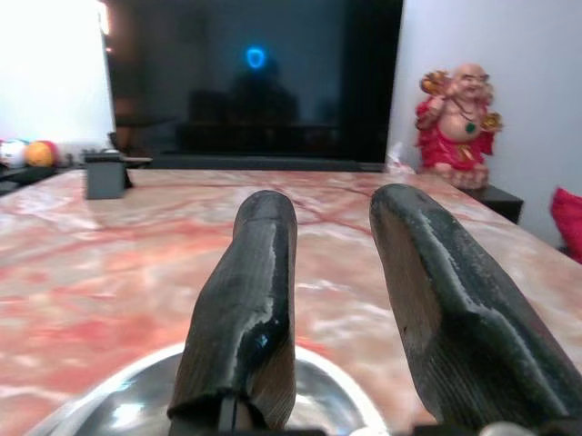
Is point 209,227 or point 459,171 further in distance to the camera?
point 459,171

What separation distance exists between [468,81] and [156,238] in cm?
127.6

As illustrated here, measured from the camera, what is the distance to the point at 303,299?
1.138ft

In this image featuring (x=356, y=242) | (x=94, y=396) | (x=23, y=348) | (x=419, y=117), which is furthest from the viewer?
(x=419, y=117)

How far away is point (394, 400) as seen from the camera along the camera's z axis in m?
0.235

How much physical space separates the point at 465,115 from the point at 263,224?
1.466 m

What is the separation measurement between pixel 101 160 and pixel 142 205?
123 millimetres

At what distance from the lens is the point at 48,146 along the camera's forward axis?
4.894ft

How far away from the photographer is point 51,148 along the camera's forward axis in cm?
149.6

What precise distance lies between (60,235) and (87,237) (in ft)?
0.133

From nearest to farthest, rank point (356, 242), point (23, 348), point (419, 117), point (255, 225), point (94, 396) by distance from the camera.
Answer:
point (255, 225) → point (94, 396) → point (23, 348) → point (356, 242) → point (419, 117)

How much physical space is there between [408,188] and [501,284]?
1.57 inches

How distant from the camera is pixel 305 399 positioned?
19.0 cm

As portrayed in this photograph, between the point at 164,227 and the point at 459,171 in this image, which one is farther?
the point at 459,171

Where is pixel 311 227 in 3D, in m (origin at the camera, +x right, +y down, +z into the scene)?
(0.031, 0.019, 0.521)

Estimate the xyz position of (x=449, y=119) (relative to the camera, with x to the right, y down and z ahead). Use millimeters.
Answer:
(590, -351, 1342)

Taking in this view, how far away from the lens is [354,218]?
56.3 centimetres

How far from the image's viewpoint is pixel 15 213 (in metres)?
0.571

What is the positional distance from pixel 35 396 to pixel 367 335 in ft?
0.776

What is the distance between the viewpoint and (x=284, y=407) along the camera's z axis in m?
0.074

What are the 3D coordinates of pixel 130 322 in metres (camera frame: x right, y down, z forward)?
(-0.134, 0.092, 0.309)

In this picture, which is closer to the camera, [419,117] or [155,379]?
[155,379]

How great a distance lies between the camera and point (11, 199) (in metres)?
0.639
